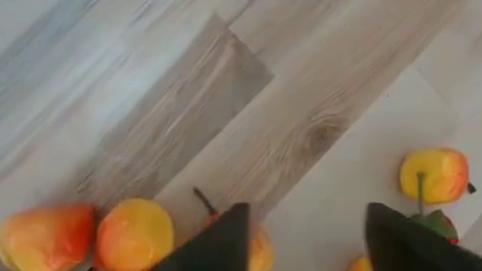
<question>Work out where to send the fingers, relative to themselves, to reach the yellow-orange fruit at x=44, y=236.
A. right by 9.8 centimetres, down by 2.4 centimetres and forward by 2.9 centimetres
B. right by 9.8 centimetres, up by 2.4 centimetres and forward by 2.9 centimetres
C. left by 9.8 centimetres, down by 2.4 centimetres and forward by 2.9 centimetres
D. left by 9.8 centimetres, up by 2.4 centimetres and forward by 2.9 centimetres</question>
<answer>C</answer>
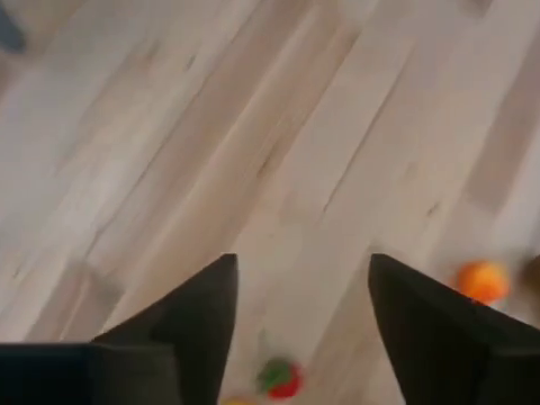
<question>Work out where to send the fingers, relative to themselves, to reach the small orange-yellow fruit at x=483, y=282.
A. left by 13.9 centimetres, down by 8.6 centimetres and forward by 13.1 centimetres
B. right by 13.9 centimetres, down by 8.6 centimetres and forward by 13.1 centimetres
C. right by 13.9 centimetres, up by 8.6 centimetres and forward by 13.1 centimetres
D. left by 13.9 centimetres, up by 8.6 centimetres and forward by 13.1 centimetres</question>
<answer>B</answer>
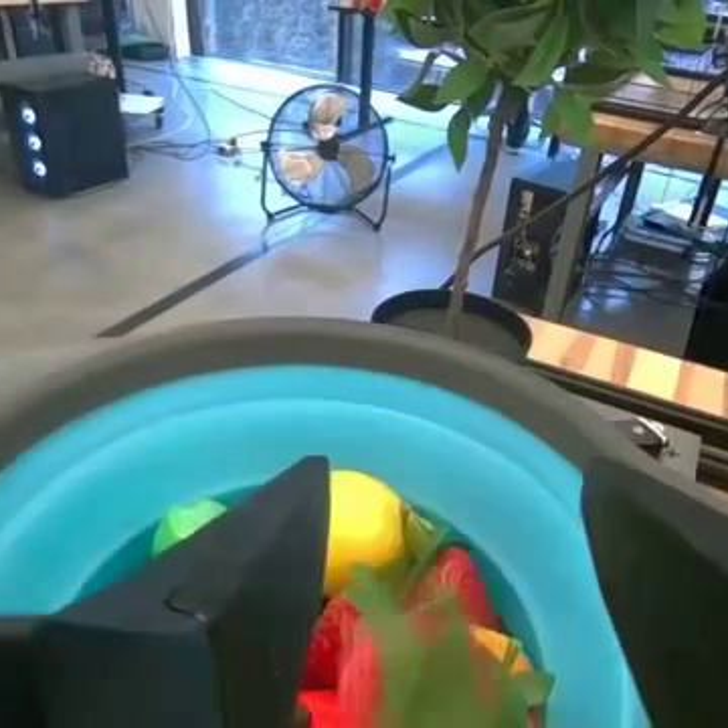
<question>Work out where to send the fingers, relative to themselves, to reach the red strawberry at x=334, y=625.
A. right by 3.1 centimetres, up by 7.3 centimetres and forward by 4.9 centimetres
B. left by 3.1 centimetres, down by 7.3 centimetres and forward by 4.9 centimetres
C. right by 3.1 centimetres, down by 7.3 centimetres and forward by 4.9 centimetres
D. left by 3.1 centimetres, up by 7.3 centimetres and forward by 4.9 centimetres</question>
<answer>B</answer>
